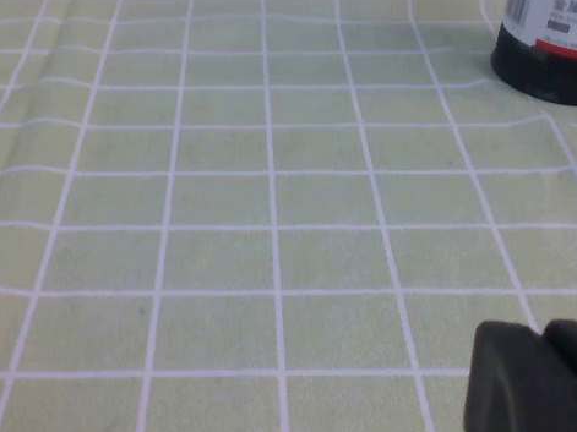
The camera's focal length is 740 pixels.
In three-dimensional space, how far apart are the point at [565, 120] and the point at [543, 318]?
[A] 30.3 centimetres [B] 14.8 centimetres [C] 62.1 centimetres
[B]
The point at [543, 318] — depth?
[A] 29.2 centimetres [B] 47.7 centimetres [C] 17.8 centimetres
[A]
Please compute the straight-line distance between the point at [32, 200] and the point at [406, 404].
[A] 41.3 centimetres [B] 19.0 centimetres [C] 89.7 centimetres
[B]
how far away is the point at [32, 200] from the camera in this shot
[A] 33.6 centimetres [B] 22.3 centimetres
[A]
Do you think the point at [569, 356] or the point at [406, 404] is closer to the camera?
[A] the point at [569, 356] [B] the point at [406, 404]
[A]
